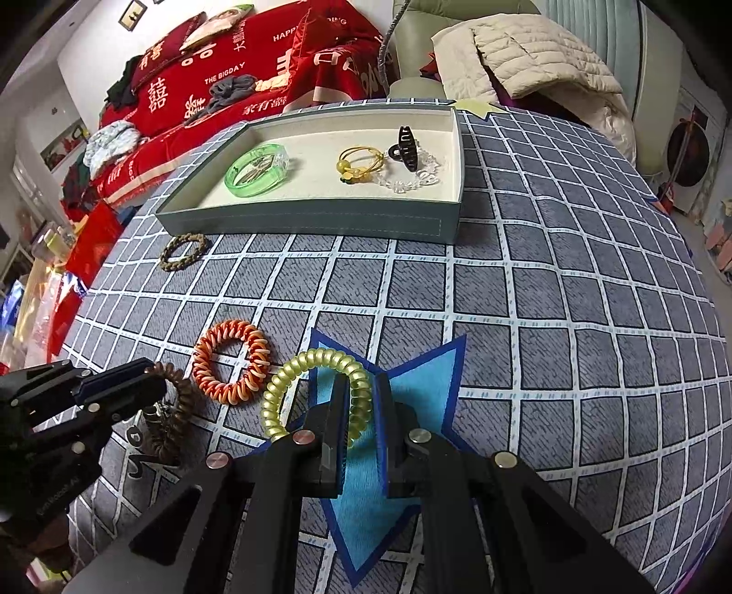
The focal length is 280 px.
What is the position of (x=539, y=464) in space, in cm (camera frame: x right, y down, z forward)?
(8.9, 7.5, 10.2)

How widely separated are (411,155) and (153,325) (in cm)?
27.1

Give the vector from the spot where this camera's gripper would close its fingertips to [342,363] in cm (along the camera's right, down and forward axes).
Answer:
(-0.9, -1.3, 0.0)

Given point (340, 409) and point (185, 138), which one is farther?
point (185, 138)

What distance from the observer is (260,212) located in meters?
0.195

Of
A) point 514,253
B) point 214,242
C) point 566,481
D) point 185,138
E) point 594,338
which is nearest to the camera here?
point 566,481

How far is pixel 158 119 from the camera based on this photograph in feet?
4.112

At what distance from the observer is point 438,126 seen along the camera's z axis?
27.5 centimetres

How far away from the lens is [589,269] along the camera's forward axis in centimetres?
15.2

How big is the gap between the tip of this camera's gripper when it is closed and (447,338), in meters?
0.055

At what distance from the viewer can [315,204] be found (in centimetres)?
17.8

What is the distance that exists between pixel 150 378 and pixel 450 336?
17.0cm

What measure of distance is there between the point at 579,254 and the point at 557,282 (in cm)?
4.2

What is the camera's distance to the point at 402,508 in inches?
4.15

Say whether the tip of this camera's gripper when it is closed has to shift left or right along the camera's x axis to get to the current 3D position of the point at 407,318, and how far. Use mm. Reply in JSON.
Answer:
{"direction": "right", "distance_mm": 26}

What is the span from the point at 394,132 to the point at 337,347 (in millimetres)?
280

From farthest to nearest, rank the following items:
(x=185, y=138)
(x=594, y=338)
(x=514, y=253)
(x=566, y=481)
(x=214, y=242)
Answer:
(x=185, y=138) > (x=214, y=242) > (x=514, y=253) > (x=594, y=338) > (x=566, y=481)

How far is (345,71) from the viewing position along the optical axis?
25.74 inches

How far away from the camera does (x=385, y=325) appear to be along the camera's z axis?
0.158m

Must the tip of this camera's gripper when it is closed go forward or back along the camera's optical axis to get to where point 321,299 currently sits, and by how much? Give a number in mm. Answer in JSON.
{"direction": "forward", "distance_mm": 44}

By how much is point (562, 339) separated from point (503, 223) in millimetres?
98

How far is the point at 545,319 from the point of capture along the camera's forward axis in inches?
5.53

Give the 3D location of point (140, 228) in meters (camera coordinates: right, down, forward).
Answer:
(-0.302, -0.116, 0.291)

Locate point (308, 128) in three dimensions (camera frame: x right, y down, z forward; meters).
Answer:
(-0.068, -0.249, 0.318)

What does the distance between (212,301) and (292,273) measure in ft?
0.215

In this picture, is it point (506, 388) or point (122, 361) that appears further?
point (122, 361)

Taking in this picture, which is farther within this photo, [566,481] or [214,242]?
[214,242]
